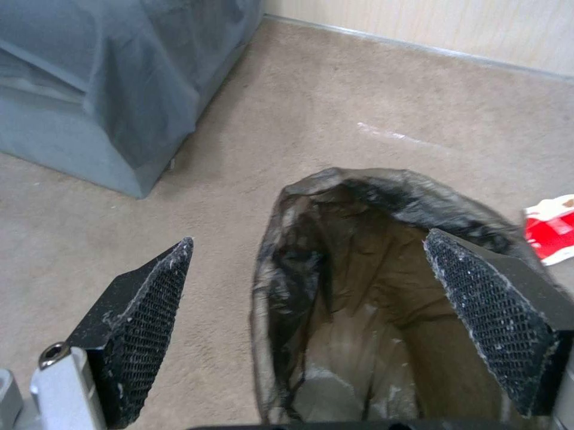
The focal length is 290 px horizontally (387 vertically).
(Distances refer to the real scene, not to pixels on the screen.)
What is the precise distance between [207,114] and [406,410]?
66.0cm

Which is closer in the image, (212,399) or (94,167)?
(212,399)

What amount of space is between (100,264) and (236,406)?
0.318m

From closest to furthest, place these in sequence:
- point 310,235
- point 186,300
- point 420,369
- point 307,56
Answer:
point 310,235 → point 420,369 → point 186,300 → point 307,56

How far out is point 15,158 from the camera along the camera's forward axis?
2.098ft

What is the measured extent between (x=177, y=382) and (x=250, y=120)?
19.52 inches

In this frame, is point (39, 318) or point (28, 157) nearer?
point (39, 318)

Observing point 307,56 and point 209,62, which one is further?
point 307,56

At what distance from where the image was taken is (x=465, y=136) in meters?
0.767

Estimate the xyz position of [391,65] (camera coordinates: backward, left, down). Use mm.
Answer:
(-928, -335, -369)

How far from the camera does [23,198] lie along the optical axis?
0.581 meters

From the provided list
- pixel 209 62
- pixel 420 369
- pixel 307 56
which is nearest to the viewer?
pixel 420 369

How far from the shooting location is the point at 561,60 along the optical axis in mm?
908

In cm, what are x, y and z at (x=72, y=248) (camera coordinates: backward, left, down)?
(-54.1, 40.0, 4.0)

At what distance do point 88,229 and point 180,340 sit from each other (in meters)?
0.269

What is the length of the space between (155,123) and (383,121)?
0.569 m

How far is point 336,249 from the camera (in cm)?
33.0

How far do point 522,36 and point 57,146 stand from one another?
4.170 feet

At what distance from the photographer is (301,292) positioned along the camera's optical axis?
25.2 cm

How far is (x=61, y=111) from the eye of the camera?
49.6 centimetres

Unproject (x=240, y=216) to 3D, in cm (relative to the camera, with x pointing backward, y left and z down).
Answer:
(-60.2, 9.4, -0.4)

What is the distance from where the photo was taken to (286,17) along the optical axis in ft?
3.480

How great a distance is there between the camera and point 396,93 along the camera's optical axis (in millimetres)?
852
